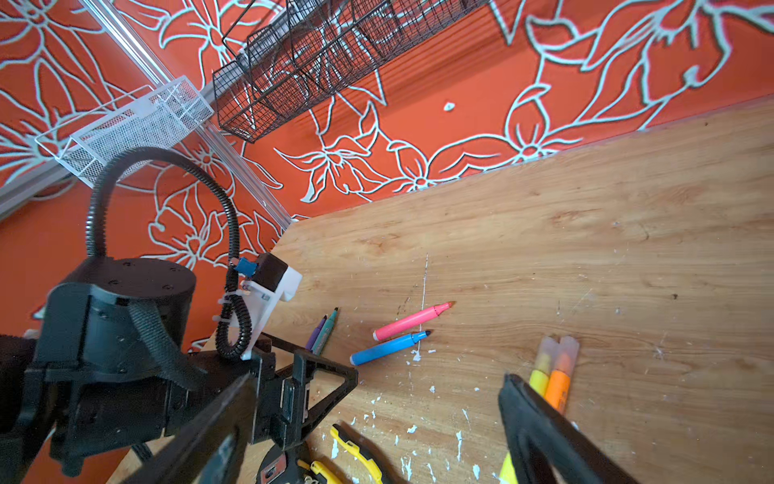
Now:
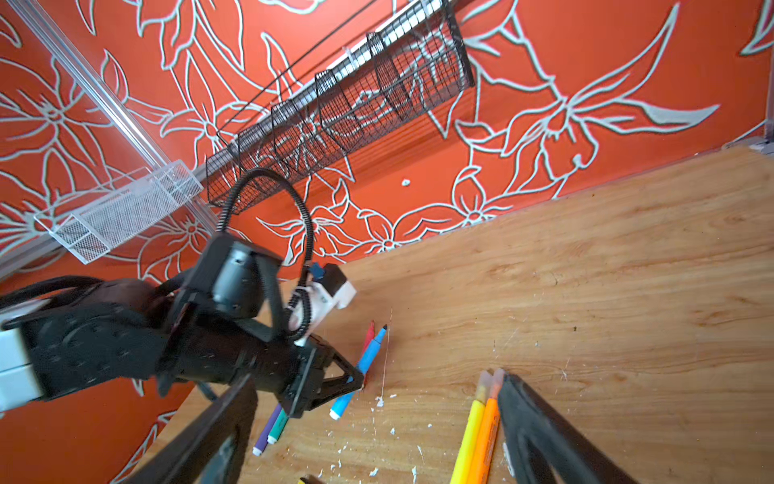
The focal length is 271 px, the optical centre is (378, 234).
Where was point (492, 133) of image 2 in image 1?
[577, 36]
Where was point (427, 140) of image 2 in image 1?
[484, 46]
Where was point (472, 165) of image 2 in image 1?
[539, 82]
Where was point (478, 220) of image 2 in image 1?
[533, 156]
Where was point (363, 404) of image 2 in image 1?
[398, 356]
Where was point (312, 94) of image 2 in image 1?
out of view
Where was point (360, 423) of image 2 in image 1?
[395, 376]
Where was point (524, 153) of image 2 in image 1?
[616, 64]
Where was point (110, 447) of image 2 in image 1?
hidden
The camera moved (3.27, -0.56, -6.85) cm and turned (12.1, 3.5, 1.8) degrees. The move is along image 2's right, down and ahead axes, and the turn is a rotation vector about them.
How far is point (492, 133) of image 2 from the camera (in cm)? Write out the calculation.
Same point in image 1: (577, 36)
Lens distortion: small, but non-square pixels can throw off triangulation
Depth by eye ≈ 53.0 cm
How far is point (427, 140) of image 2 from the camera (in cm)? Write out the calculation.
Same point in image 1: (484, 46)
Lens distortion: small, but non-square pixels can throw off triangulation
Depth by eye ≈ 57.0 cm
